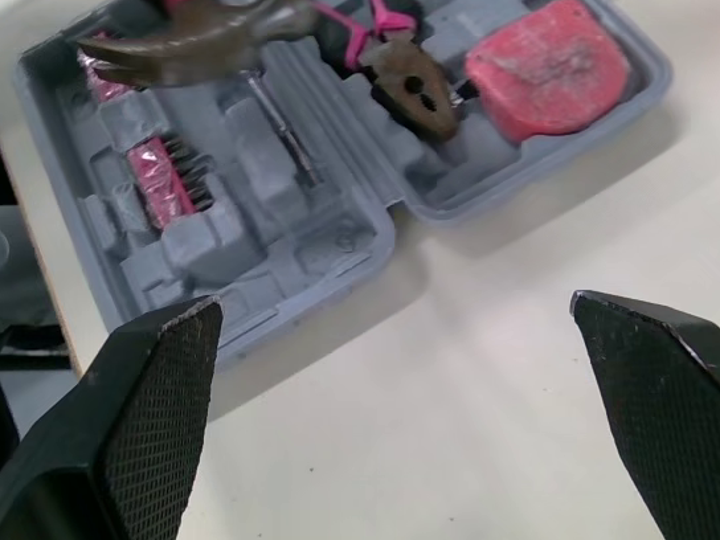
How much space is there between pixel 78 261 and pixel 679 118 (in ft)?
0.868

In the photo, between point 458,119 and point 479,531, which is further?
point 458,119

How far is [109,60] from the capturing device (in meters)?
0.160

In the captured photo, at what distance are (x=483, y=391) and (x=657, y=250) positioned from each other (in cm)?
8.4

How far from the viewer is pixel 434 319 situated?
7.89 inches

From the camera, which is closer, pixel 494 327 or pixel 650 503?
pixel 650 503

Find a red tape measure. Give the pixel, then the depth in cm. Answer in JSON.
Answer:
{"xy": [547, 65], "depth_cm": 20.9}

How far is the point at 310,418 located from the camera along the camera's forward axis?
19.6cm

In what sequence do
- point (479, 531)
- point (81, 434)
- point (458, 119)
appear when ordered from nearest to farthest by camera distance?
point (81, 434)
point (479, 531)
point (458, 119)

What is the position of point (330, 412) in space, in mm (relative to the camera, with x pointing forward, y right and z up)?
(196, -11, -53)

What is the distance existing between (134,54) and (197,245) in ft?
0.252

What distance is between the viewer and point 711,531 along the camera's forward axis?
6.6cm

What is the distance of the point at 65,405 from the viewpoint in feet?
0.204

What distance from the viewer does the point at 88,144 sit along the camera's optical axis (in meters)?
0.249

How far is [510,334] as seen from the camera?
19.5cm

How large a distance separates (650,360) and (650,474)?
18 millimetres

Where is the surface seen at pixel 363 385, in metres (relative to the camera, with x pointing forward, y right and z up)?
(0.197, 0.001, -0.044)

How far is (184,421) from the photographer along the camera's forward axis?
8.1 centimetres
